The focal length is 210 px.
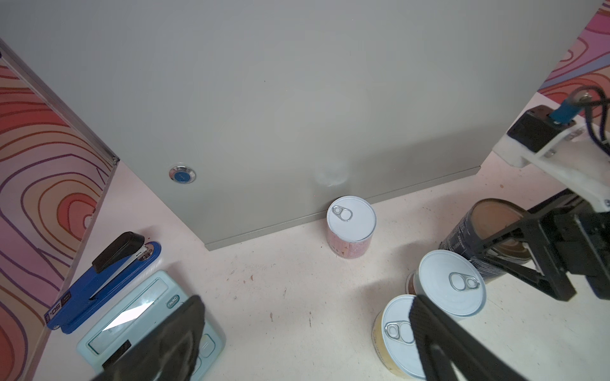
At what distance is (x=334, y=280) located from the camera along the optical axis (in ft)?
1.083

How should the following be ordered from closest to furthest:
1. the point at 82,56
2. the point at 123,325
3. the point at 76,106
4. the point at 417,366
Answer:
the point at 82,56 < the point at 76,106 < the point at 417,366 < the point at 123,325

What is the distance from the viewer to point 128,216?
0.435 m

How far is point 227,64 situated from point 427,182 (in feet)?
1.248

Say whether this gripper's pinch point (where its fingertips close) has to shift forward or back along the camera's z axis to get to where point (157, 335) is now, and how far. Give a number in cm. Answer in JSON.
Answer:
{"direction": "back", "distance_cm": 2.1}

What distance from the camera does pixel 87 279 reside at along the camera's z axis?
1.030ft

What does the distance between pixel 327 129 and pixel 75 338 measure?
457 mm

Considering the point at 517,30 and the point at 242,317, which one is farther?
the point at 242,317

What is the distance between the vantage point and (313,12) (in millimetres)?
167

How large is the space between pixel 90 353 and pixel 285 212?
29.8 centimetres

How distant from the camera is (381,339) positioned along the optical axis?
0.795ft

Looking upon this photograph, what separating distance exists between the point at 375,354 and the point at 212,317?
230 millimetres

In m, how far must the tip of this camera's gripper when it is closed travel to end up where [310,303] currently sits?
0.246

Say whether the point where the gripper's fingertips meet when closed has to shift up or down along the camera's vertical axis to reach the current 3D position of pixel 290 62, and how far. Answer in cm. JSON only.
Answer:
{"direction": "up", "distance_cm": 15.4}

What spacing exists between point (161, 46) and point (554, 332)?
517 millimetres

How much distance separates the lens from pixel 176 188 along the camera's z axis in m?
0.257

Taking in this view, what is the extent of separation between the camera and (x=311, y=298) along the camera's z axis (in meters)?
0.317

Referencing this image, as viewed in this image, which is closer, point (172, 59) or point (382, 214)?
point (172, 59)

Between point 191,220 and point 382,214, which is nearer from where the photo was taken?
point 191,220

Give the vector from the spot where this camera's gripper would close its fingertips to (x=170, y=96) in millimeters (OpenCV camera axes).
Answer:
(-117, -124, 89)

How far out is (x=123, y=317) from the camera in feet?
0.947

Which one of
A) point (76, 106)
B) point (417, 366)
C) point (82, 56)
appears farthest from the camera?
point (417, 366)

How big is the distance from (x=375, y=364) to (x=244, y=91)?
0.333 metres

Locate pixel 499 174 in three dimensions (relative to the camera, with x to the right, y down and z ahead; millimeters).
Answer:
(383, -22, 423)

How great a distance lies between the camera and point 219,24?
0.516 feet

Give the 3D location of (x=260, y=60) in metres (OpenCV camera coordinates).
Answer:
(-0.040, -0.101, 0.182)

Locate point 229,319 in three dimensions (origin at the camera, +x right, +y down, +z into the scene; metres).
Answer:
(-0.112, 0.181, 0.310)
